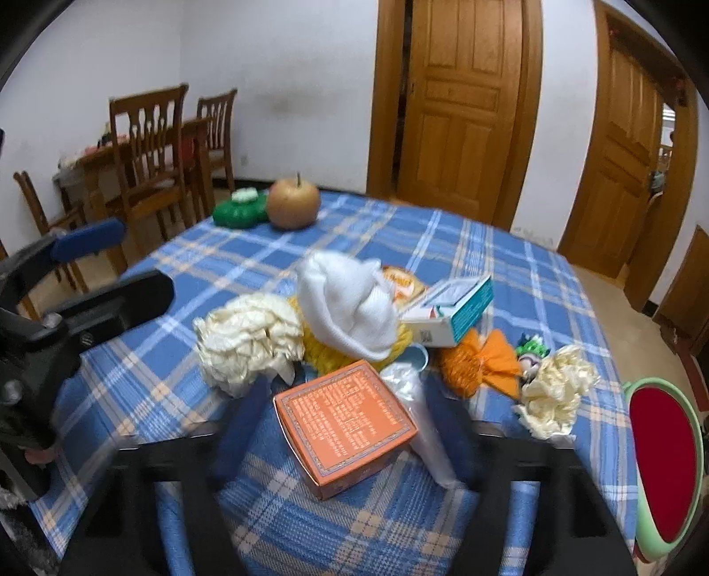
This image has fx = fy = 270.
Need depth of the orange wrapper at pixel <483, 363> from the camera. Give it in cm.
Somewhere near 16.5 centimetres.

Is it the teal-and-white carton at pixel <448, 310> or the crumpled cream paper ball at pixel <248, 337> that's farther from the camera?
The teal-and-white carton is further away.

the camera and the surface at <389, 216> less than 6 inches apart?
Nope

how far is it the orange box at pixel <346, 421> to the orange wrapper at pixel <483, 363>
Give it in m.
That's roughly 0.112 metres.

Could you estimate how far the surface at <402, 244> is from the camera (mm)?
Depth: 310 millimetres.

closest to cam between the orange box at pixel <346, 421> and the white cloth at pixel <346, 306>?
I'd say the orange box.

